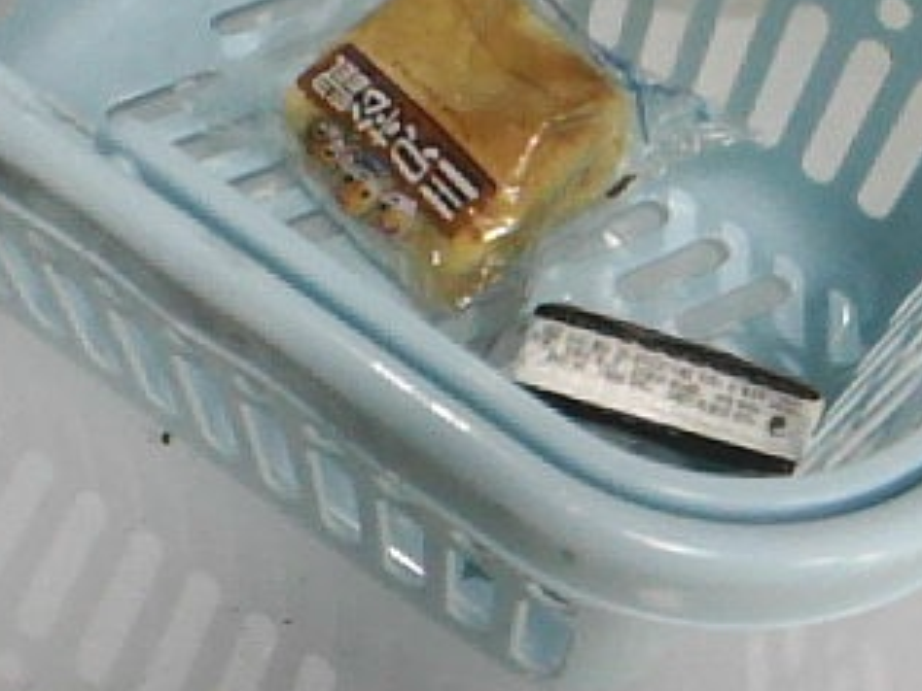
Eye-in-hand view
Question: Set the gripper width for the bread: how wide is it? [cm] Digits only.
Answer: 7.6

